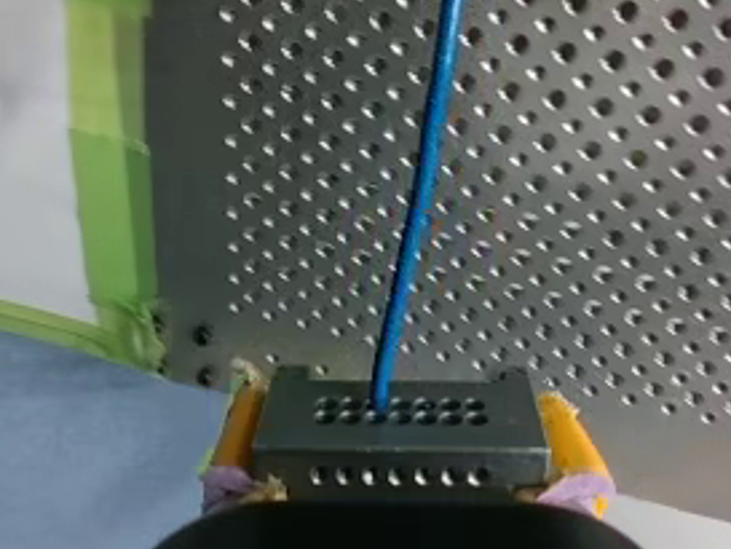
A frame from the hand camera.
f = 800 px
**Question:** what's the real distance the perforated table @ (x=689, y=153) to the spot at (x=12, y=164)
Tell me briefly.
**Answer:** roughly 349 mm

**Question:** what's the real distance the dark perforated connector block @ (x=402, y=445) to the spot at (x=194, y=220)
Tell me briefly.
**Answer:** roughly 344 mm

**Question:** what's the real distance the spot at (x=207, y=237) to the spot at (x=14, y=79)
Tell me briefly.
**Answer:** roughly 123 mm

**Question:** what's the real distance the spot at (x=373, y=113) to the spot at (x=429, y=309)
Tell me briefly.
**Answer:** roughly 109 mm

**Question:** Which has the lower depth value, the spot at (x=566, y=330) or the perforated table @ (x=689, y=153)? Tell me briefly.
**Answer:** That's the perforated table @ (x=689, y=153).

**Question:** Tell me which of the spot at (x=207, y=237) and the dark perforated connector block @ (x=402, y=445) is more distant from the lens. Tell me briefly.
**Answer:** The spot at (x=207, y=237) is further away.

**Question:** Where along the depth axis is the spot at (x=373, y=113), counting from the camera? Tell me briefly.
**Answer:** Close to 379 mm.

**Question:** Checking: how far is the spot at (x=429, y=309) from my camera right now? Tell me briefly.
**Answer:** Depth: 427 mm.

